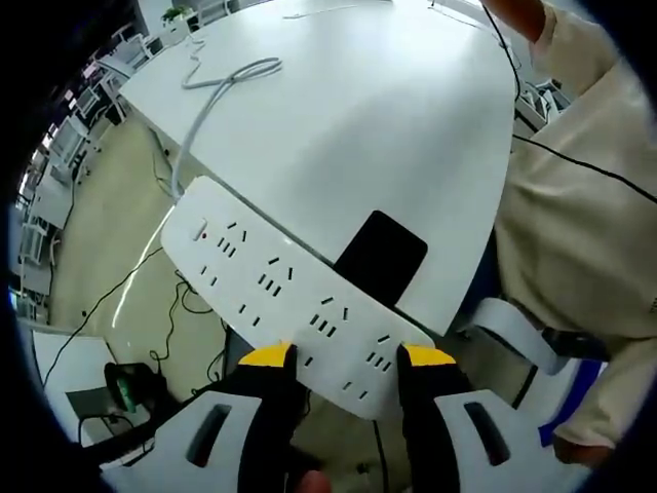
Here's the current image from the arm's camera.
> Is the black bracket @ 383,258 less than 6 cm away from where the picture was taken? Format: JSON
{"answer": false}
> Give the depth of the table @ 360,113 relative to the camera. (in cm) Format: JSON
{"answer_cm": 18.6}
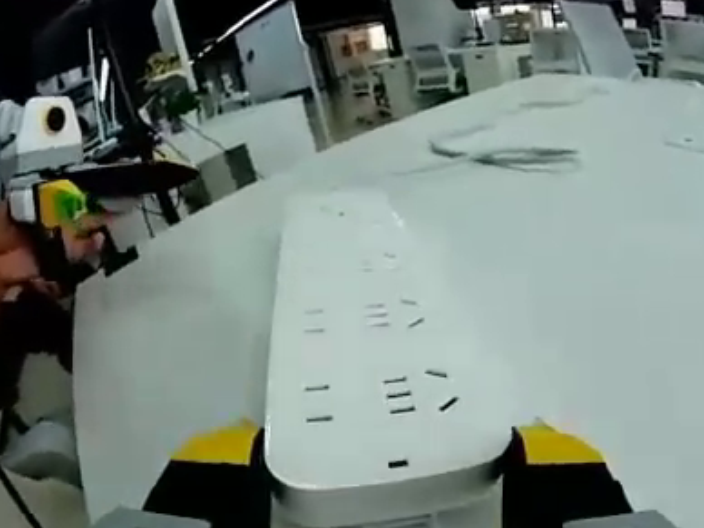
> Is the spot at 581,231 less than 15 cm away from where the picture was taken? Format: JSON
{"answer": false}
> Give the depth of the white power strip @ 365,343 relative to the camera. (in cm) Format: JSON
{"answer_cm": 12.7}
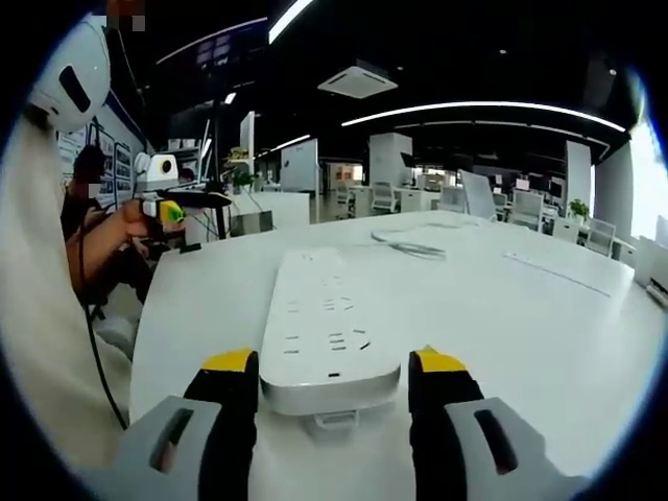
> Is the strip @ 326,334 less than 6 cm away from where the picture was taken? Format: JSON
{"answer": false}
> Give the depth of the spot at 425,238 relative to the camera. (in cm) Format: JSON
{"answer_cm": 48.2}
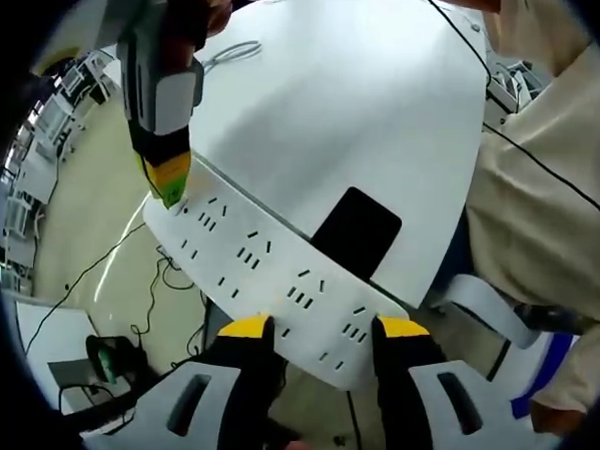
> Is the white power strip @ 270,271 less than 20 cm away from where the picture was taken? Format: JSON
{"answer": true}
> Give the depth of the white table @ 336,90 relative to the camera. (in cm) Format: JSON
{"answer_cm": 18.8}
